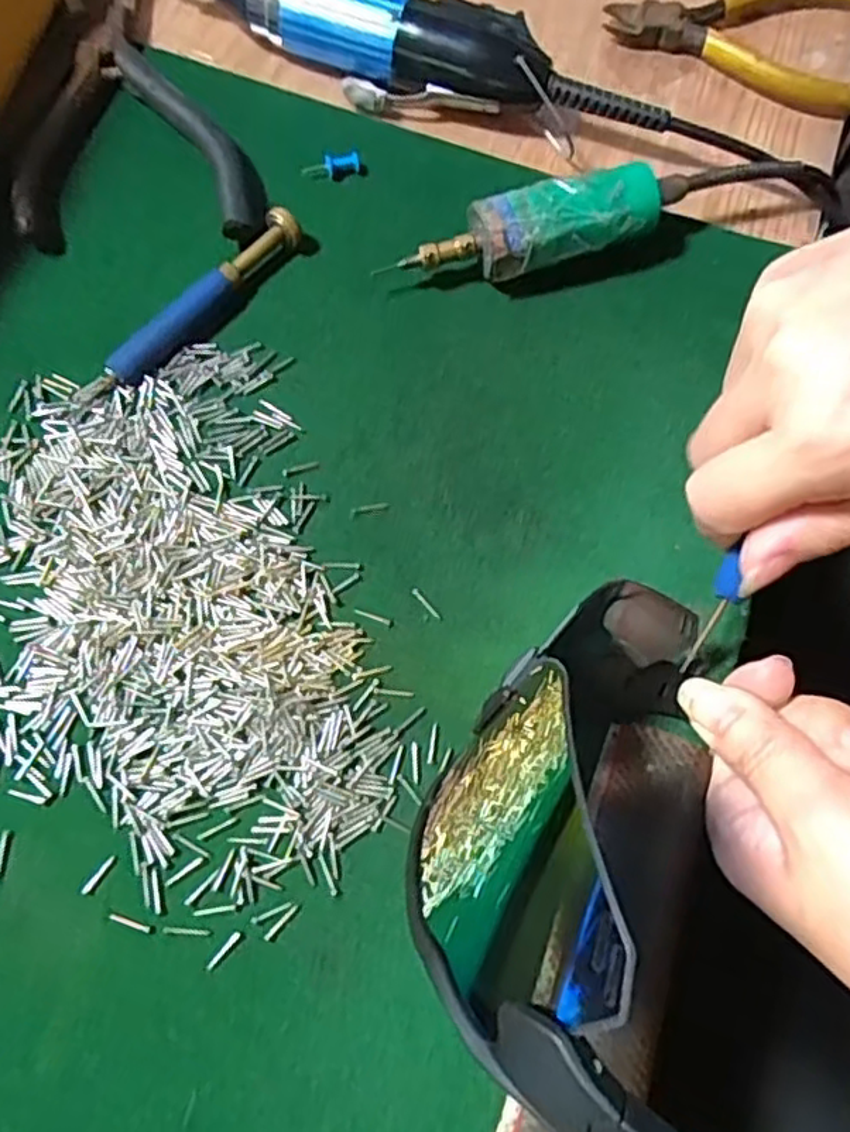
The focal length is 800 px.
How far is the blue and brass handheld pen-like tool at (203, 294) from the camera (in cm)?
28.4
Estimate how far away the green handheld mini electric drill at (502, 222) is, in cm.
29.0
